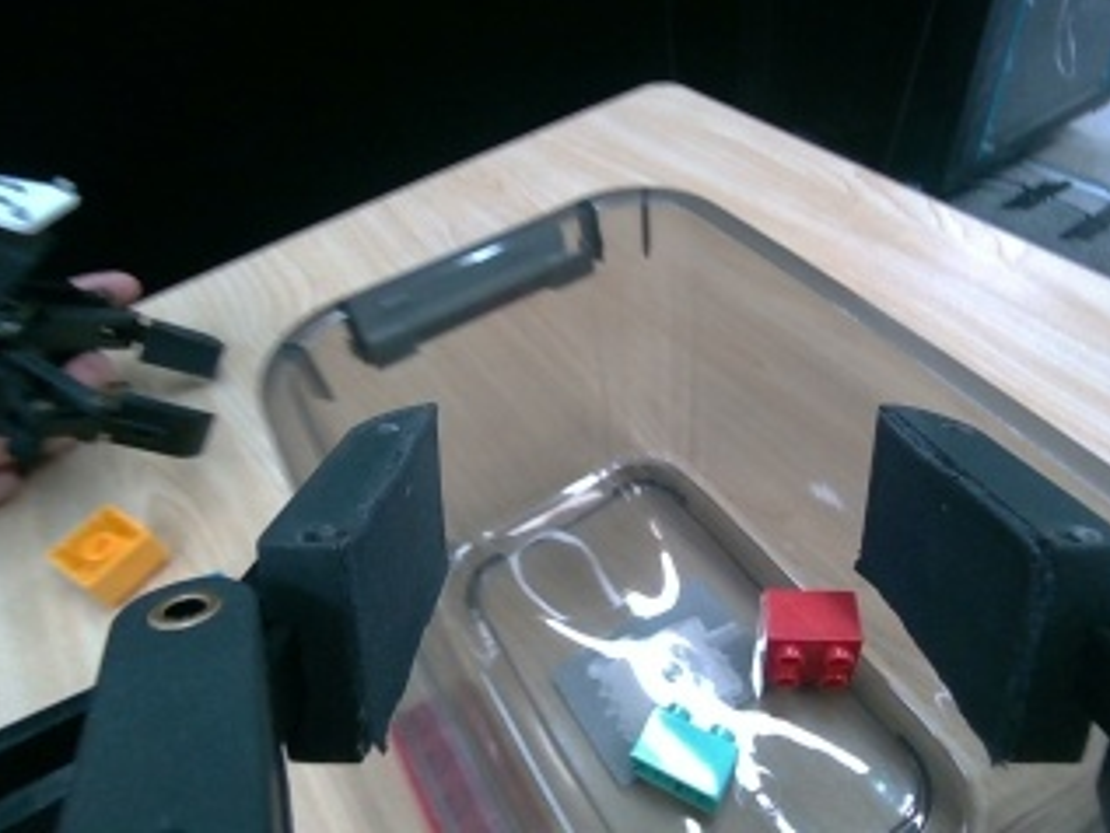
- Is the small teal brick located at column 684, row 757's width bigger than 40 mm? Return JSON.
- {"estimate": false}
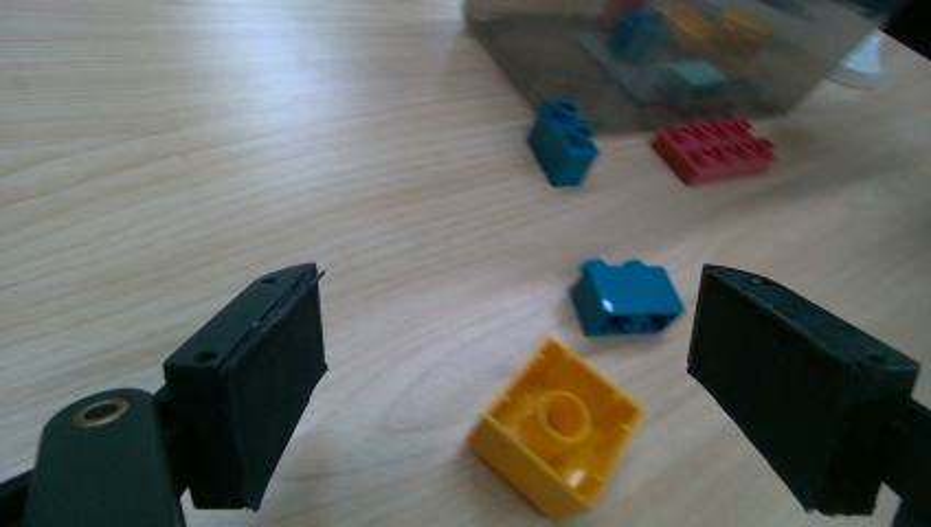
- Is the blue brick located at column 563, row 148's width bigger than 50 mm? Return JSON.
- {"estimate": false}
